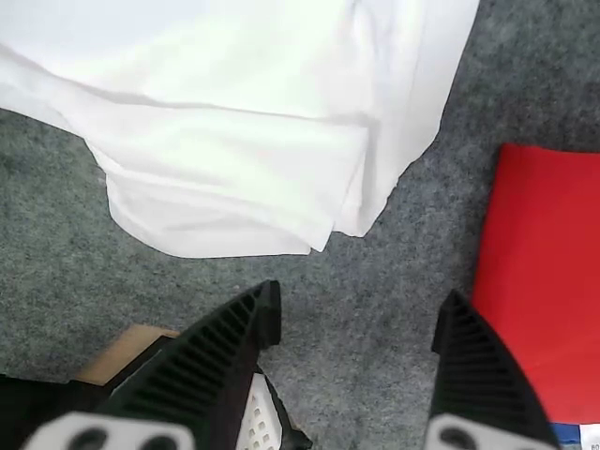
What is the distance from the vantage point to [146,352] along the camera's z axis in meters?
0.259

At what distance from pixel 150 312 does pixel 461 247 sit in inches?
7.08

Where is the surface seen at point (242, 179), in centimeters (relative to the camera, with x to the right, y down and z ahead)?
(-3.1, -2.1, 19.3)

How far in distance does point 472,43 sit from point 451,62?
1.8 cm

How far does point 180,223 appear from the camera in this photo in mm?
210

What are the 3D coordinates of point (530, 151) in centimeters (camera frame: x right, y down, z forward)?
(9.9, -3.3, 19.0)

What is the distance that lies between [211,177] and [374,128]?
0.077 metres

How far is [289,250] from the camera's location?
22.5 centimetres

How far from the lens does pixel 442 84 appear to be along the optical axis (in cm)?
18.4

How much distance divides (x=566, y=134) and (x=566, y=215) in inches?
1.64

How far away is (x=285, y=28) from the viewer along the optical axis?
17.6 centimetres

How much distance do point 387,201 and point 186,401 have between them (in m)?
0.156

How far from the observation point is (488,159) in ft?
0.684

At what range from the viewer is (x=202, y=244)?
0.718 ft

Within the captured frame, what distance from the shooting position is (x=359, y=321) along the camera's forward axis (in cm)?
24.8

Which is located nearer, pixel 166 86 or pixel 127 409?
pixel 127 409

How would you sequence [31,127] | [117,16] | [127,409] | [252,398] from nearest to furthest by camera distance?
[127,409]
[117,16]
[31,127]
[252,398]

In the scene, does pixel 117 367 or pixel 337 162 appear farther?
pixel 117 367

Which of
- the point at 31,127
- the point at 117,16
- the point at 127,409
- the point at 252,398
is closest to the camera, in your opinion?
the point at 127,409

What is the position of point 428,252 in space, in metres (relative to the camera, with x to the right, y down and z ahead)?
(0.065, 0.015, 0.229)

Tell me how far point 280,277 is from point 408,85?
0.120 meters

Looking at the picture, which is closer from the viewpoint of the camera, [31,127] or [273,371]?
[31,127]

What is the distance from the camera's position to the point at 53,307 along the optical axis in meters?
0.245
